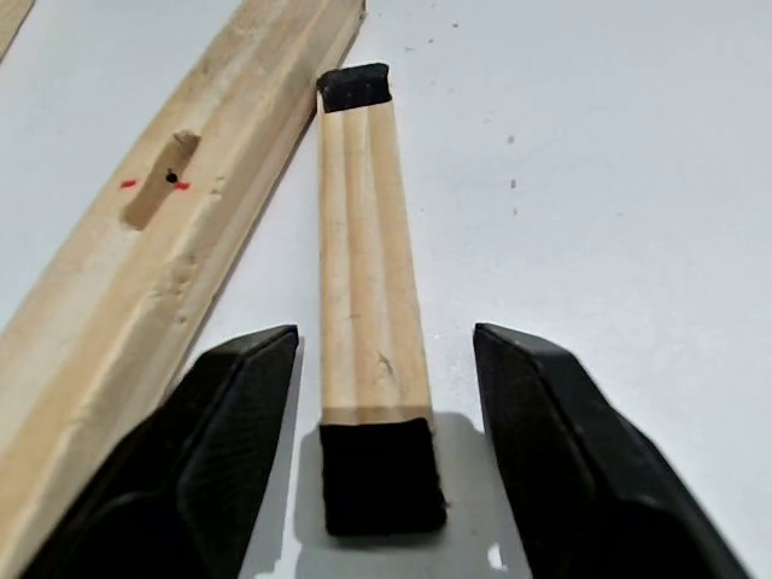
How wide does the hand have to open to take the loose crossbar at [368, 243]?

0.025 meters.

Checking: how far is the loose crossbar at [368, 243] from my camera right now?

0.100 meters.

